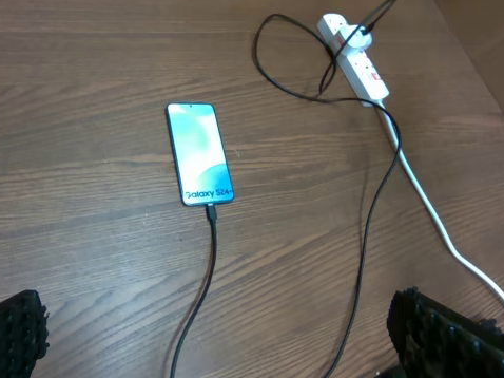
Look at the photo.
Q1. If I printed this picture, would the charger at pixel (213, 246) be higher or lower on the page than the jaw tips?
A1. higher

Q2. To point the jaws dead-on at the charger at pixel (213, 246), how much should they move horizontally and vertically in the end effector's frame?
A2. 2 millimeters to the right and 194 millimeters down

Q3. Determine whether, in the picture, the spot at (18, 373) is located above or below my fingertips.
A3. below

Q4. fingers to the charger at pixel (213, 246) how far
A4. roughly 358 millimeters

